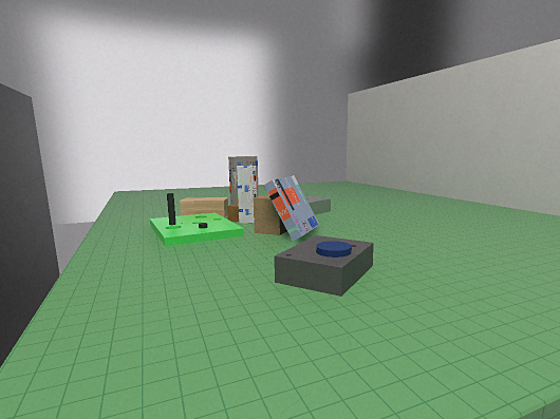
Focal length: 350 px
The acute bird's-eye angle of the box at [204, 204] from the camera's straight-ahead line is 87°.
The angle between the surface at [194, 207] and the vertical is 0°.
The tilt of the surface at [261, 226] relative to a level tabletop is 90°.
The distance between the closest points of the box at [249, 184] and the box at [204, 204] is 7.4 cm.
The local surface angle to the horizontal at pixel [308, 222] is 60°.
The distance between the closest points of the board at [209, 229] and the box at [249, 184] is 3.4 cm.
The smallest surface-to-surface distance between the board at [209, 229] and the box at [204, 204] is 2.0 cm.
